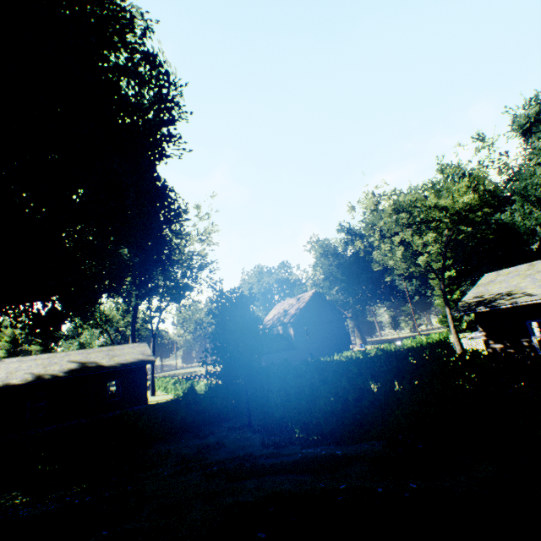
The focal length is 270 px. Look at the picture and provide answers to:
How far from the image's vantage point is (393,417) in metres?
8.38

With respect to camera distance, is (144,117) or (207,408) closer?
(144,117)

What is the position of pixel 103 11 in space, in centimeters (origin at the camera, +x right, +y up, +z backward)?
(-581, 902, -941)

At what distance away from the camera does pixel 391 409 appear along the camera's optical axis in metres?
8.99

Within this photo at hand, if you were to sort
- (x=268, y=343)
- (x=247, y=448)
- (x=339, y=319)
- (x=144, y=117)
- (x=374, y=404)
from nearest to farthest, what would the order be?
1. (x=374, y=404)
2. (x=144, y=117)
3. (x=247, y=448)
4. (x=268, y=343)
5. (x=339, y=319)

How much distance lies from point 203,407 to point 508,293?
18.7 meters

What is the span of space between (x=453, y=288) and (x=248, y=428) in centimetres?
5199

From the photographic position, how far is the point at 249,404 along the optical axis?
1684 cm

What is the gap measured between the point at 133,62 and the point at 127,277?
784 inches

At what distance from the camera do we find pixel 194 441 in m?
14.6

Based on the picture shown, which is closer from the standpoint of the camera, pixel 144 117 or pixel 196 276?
pixel 144 117

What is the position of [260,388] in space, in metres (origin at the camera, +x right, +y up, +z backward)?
(-0.60, -7.25, -16.64)

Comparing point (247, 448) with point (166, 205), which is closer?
point (247, 448)

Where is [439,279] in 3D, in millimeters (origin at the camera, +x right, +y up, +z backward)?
(20379, -1073, -32688)

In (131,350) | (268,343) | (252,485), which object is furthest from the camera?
(268,343)

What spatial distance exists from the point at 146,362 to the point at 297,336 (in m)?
20.1

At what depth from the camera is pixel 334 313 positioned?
139 feet

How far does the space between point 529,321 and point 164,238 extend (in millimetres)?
23235

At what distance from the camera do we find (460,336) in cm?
5675

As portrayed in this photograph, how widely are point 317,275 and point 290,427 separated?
61151mm

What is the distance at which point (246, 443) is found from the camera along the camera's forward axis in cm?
1298

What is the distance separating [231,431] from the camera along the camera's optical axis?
15.3 metres

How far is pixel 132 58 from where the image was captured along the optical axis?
13.1 m
